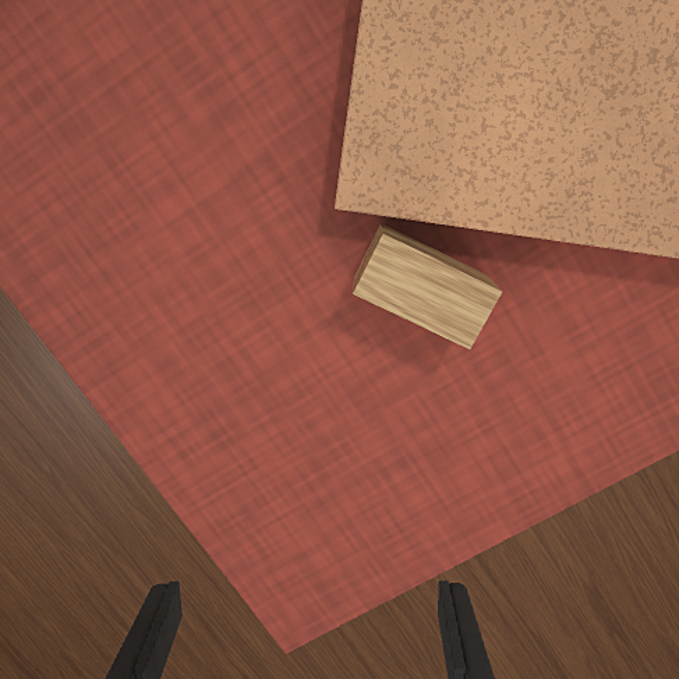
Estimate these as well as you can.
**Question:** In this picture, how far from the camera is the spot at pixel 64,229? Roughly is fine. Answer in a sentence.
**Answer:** It's roughly 0.32 meters from the lens.

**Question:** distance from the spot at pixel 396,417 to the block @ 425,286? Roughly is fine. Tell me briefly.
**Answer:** 0.09 meters

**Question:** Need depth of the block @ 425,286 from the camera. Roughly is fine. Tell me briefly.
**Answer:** 0.29 meters.

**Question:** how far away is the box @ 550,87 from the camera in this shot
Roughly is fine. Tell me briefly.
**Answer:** Around 0.27 meters.

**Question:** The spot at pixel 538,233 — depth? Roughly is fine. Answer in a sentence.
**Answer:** Its depth is about 0.29 meters.

